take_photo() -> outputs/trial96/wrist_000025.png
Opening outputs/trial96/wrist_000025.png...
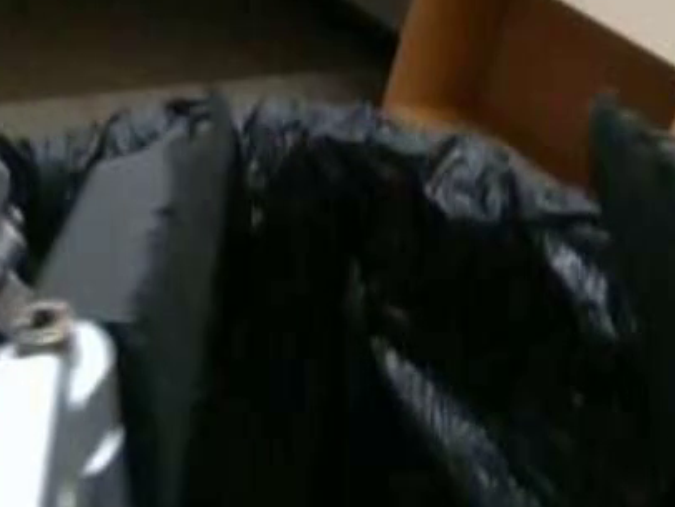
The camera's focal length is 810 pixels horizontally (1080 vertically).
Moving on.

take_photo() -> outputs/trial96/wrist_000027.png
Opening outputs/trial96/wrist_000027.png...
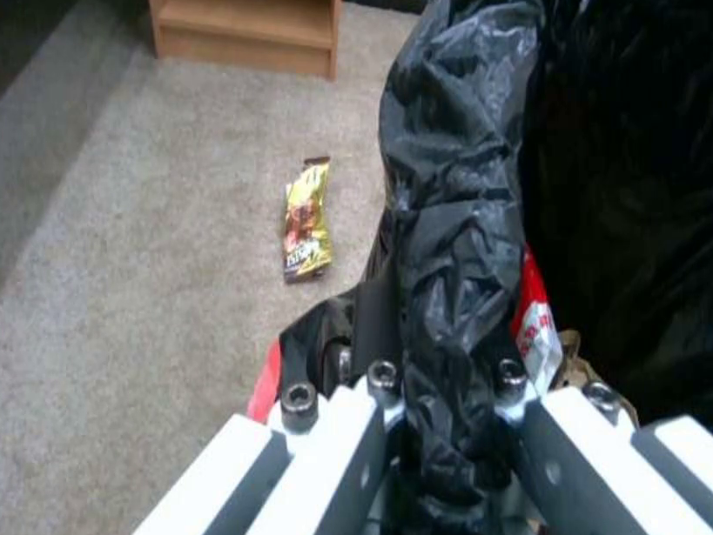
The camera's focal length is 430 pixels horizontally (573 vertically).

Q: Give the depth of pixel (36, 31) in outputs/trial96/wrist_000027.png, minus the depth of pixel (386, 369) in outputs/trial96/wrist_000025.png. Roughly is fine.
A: 67 centimeters.
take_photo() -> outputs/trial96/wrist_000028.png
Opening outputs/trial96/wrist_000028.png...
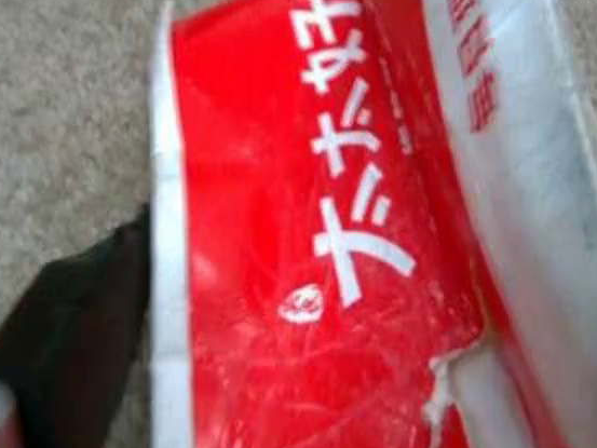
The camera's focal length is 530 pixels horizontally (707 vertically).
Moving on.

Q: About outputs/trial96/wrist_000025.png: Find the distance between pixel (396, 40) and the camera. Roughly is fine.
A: 151 centimeters.
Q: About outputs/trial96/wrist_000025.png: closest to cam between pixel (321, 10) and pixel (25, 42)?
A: Pixel (25, 42).
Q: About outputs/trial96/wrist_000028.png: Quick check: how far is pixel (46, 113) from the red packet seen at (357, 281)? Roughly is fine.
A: 10 centimeters.
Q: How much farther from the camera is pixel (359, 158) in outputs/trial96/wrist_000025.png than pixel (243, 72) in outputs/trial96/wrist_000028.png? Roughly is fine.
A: 9 centimeters.
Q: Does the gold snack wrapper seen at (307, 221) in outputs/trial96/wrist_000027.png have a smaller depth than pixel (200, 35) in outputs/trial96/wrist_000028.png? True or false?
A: False.
